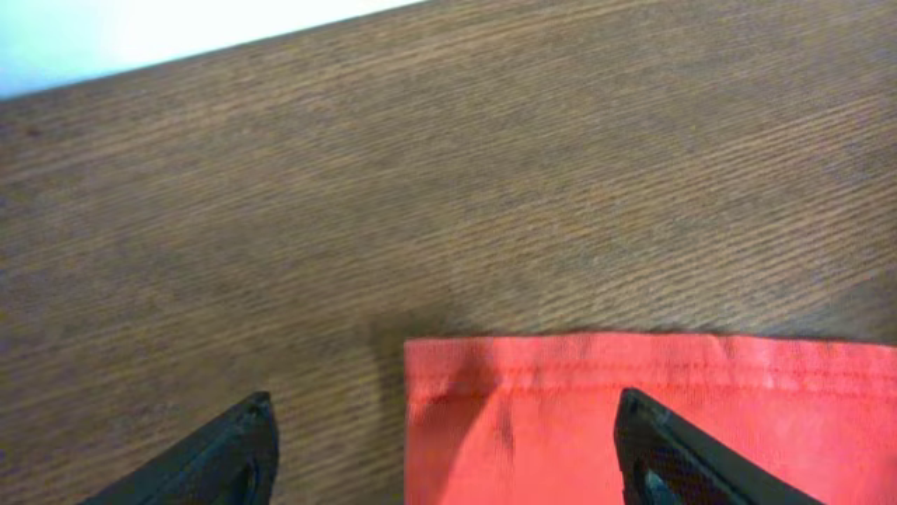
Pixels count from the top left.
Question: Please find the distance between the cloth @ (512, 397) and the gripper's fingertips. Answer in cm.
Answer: 3.9 centimeters

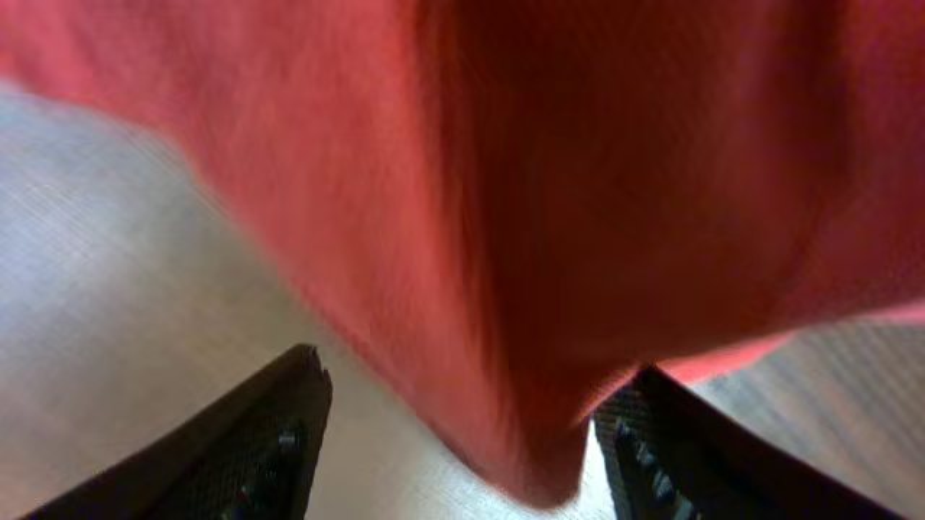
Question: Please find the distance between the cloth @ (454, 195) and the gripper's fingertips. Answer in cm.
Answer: 4.7 centimeters

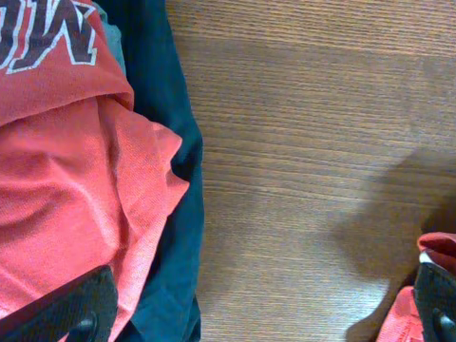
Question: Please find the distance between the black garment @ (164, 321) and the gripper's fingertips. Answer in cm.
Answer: 9.4 centimeters

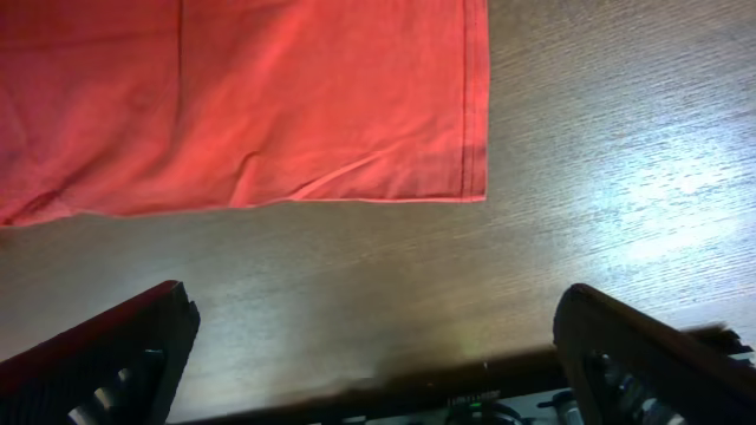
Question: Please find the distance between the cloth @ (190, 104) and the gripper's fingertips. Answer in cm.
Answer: 23.9 centimeters

